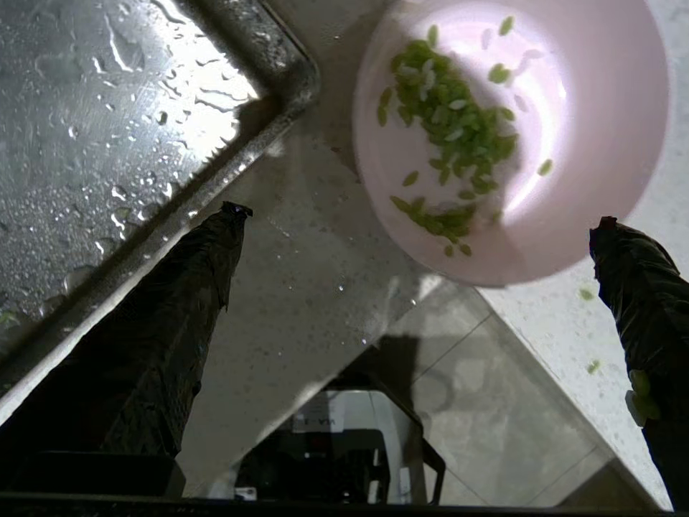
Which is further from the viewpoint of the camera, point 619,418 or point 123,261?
point 619,418

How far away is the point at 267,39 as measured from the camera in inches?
7.70

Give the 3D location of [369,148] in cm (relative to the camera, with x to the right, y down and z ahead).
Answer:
(1.2, -4.9, 21.2)

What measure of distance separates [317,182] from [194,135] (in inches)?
2.21

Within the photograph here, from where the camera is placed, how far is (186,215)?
207mm

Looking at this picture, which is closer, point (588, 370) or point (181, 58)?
point (181, 58)

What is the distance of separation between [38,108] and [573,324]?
0.282m

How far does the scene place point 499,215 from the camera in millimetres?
233

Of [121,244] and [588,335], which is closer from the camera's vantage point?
[121,244]

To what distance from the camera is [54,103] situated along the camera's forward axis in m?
0.198

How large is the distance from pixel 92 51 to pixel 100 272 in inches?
3.67

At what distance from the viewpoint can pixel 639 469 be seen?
11.88 inches

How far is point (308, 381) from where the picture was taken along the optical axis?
9.31 inches

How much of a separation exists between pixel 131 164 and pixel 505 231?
0.176 metres

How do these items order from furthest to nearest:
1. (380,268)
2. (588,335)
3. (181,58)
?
(588,335) > (380,268) > (181,58)

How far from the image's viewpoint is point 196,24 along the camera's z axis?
0.646 feet

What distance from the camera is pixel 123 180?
20.8 centimetres

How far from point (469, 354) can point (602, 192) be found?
977 millimetres

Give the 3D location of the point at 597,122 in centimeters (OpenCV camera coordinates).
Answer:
(12.4, -6.7, 22.4)

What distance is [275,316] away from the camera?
225mm

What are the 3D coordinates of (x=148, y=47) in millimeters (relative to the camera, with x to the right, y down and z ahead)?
(-80, -86, 196)

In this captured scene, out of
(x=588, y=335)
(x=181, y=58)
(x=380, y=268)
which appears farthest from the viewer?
(x=588, y=335)

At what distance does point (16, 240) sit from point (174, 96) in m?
0.093
